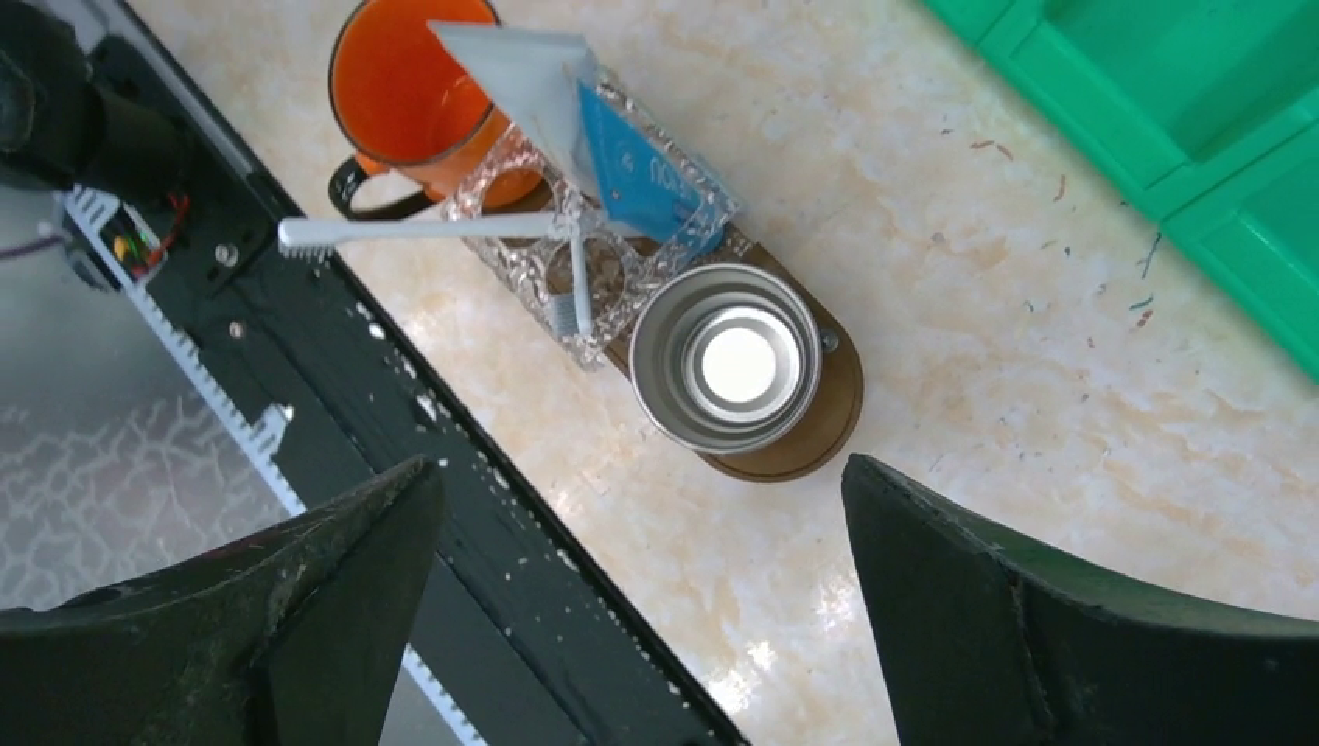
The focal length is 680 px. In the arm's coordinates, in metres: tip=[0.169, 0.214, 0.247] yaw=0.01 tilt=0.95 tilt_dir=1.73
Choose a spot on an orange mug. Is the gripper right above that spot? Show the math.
Orange mug: pixel (423, 125)
Going straight down, the gripper lands at: (708, 447)
Error right in the picture: about -0.163 m
Error up in the picture: about 0.172 m
Picture right, in the arm's axes = (cos(yaw), sin(yaw)) = (cos(0.01), sin(0.01)) = (1.000, 0.010)
Picture up, in the arm's axes = (-sin(yaw), cos(yaw)) = (-0.010, 1.000)
Move = error right * picture right + error up * picture up = -0.163 * (1.000, 0.010) + 0.172 * (-0.010, 1.000) = (-0.165, 0.170) m
Goal = tip + move = (0.169, 0.214) + (-0.165, 0.170) = (0.004, 0.384) m
Distance to move = sqrt((-0.165)^2 + 0.170^2) = 0.237 m
Lined up (within 0.02 m)? 0.237 >= 0.02, so no
